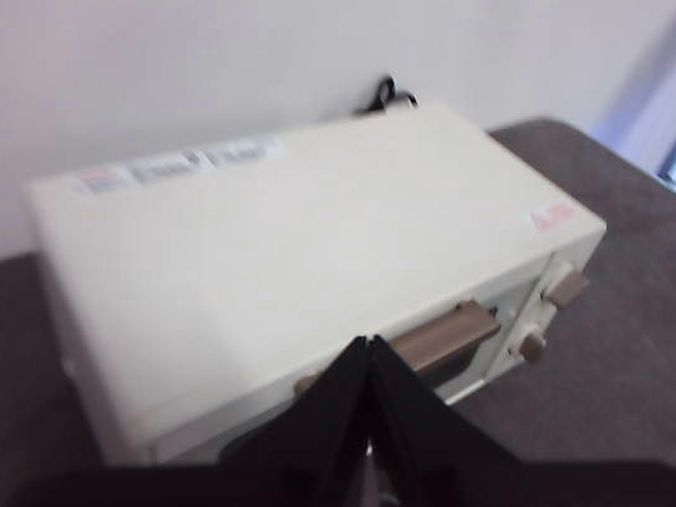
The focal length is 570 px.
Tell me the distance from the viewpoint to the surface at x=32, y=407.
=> 0.492 m.
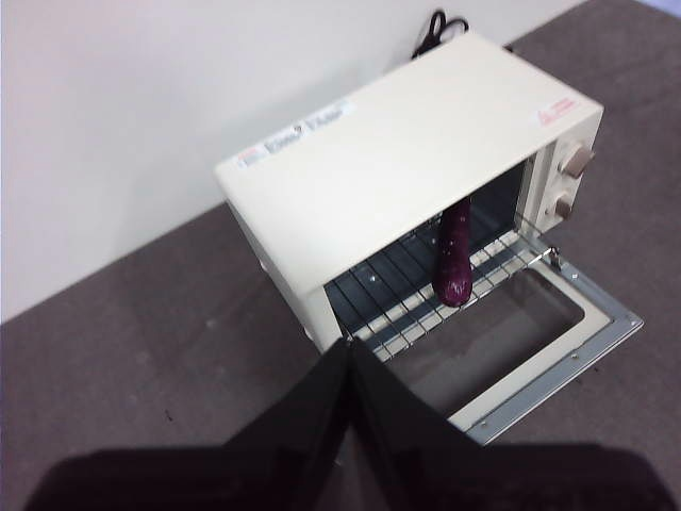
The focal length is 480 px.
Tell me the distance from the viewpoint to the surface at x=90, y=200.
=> 0.670 m.
